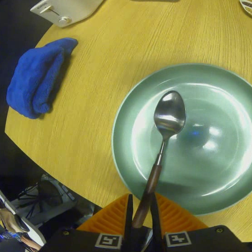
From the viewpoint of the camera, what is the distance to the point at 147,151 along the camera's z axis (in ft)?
0.58

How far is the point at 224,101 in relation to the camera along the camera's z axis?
0.478 ft

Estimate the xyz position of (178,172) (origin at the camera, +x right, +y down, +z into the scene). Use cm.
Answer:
(6.2, 6.3, 15.6)

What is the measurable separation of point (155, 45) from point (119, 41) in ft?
0.23

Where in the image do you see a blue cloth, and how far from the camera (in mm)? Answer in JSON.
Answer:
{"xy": [38, 77], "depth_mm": 205}

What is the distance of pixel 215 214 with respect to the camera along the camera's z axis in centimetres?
12.0

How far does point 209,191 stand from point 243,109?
12.3 centimetres

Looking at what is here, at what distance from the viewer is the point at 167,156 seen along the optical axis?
16.5cm

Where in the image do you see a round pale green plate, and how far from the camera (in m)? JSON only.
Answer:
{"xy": [246, 100], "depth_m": 0.128}

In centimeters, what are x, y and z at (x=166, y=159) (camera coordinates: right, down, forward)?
(4.7, 4.6, 16.5)

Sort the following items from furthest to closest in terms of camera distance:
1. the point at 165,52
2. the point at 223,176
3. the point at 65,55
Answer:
the point at 65,55 > the point at 165,52 > the point at 223,176

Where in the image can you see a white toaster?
[71, 1]

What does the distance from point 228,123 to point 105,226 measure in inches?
6.89

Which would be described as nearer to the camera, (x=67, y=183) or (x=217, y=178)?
(x=217, y=178)

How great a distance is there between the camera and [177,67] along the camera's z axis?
146mm

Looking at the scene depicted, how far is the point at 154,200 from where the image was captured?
0.398ft

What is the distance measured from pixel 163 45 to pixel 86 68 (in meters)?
0.14

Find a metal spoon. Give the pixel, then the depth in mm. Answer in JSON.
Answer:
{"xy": [168, 116], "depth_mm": 160}

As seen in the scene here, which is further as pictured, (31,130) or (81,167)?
(31,130)

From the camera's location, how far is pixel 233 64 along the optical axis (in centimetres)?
14.8

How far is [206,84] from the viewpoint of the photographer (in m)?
0.15
